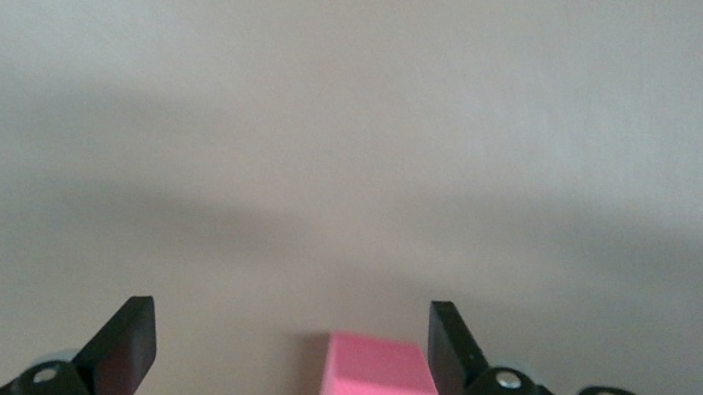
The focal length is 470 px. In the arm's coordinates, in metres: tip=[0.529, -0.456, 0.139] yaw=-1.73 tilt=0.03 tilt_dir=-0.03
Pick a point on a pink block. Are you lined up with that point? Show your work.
Pink block: at (377, 377)
Going straight down, the gripper lands at: (307, 228)
Gap right in the picture ≈ 0.041 m
Gap up in the picture ≈ -0.079 m
Picture right, in the arm's axes = (cos(yaw), sin(yaw)) = (cos(-1.73), sin(-1.73)) = (-0.159, -0.987)
Picture up, in the arm's axes = (-sin(yaw), cos(yaw)) = (0.987, -0.159)
Move = gap right * picture right + gap up * picture up = 0.041 * (-0.159, -0.987) + (-0.079) * (0.987, -0.159) = (-0.084, -0.028) m
Target = tip + move = (0.529, -0.456) + (-0.084, -0.028) = (0.445, -0.484) m
Distance to move = sqrt((-0.084)^2 + (-0.028)^2) = 0.089 m
Lined up (within 0.02 m)? 0.089 >= 0.02, so no
